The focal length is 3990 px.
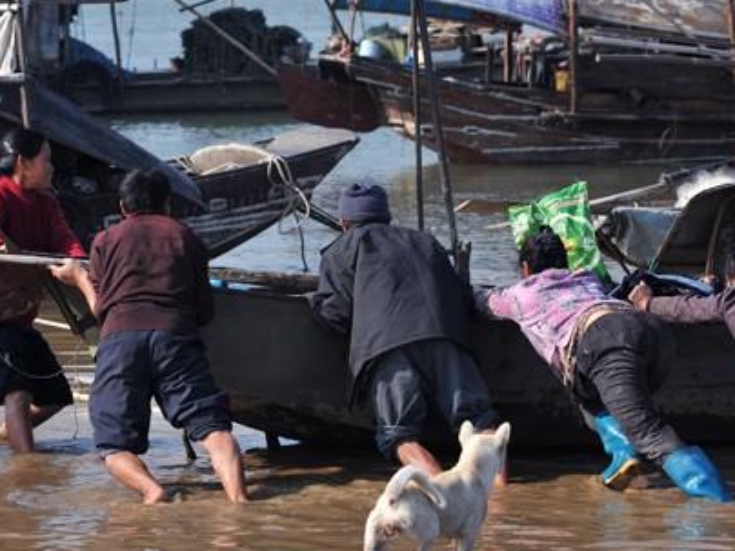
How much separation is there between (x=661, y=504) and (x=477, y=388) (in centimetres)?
84

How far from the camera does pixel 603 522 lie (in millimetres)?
13020

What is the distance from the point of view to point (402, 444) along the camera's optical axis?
13703 mm

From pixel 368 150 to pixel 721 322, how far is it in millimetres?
30485

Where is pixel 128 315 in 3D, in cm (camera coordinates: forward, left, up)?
(1347, 81, -13)

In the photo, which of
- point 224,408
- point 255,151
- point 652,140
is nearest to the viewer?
point 224,408

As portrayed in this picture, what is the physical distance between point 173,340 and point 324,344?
115 cm

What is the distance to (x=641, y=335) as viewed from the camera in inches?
541

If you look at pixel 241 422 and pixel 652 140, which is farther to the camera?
pixel 652 140

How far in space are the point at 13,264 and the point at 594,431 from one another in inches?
89.7

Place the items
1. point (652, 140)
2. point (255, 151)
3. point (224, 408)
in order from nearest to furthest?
point (224, 408) < point (255, 151) < point (652, 140)

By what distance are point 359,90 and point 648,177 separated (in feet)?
10.6

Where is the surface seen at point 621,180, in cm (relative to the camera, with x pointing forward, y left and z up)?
(3790, -241, 90)

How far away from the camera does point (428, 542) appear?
11.0 m

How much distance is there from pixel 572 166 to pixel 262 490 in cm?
2541

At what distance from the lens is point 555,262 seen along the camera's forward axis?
14295 millimetres

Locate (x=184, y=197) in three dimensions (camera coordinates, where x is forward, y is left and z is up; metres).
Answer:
(22.58, 1.03, 0.44)

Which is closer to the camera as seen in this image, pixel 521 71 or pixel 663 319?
pixel 663 319

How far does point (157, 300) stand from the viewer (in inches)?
529

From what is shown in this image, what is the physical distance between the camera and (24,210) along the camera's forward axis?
1470cm

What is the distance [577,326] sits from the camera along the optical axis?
45.7 feet

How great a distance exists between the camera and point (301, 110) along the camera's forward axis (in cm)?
3961

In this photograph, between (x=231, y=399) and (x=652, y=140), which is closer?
(x=231, y=399)
